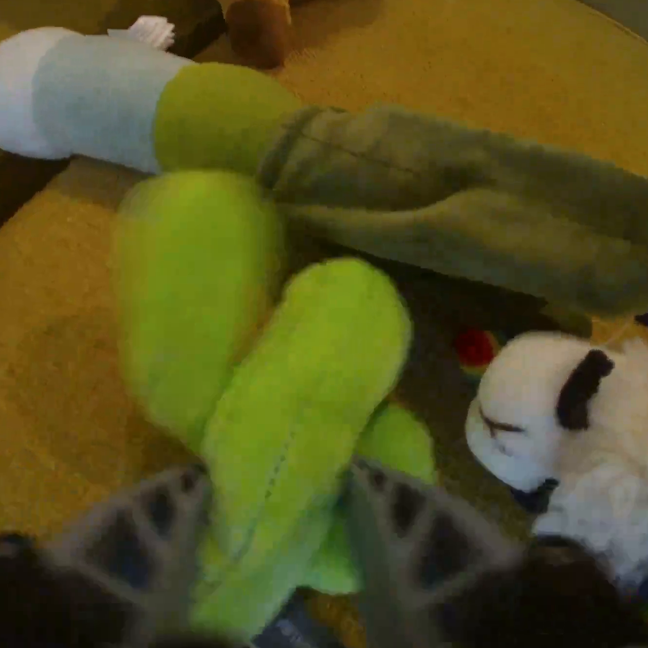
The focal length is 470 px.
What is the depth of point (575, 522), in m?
0.09
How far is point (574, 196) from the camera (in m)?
0.10
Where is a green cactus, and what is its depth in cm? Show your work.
Pixel: (273, 368)
Endpoints: (217, 171), (335, 592)
Size in the image = √((335 − 217)² + (592 − 171)²) = 437 px
Physical size ≈ 10.1 cm
Distance from the camera = focal length × physical size / size in the image = 470 × 10.1 / 437 = 10.9 cm
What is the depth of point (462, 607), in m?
0.07
